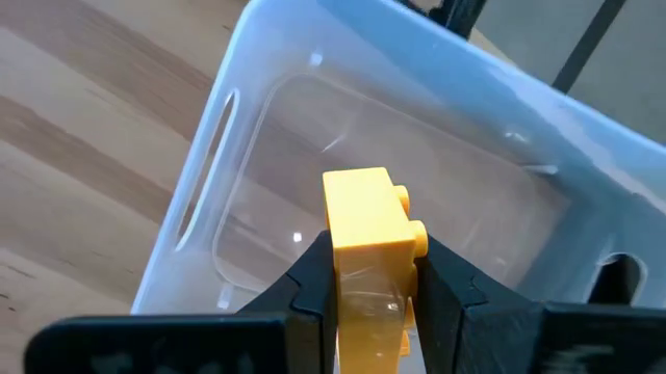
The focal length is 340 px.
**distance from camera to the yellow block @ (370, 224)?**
0.09 m

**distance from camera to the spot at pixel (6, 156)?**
0.15 m

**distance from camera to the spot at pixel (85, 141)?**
0.16 m

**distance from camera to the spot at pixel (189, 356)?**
0.04 m

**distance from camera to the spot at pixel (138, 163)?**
0.16 m

